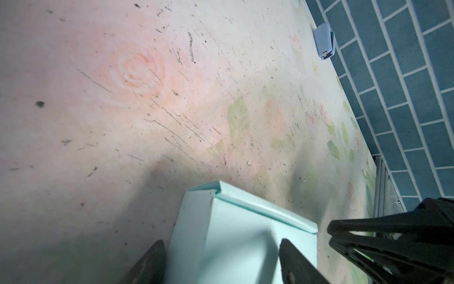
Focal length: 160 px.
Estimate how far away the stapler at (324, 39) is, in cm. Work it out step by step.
Real span ≈ 6.8 cm
Endpoints: (321, 24), (329, 57)
Span in the image = √((329 - 321)² + (57 - 24)²) = 34 px
Distance from the camera = focal length · real span / span in the image = 160 · 6.8 / 34 = 32.0 cm
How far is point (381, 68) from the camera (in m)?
0.394
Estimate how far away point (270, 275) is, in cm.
9.1
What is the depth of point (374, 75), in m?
0.407
